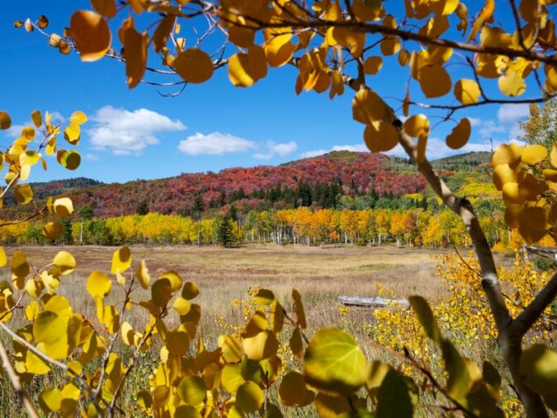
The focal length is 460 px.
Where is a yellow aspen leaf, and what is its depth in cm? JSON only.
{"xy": [134, 51], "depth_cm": 36.2}
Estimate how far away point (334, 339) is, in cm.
39.9
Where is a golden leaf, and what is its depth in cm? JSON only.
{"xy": [90, 34], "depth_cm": 36.1}
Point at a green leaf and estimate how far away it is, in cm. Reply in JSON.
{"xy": [334, 361], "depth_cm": 39.0}
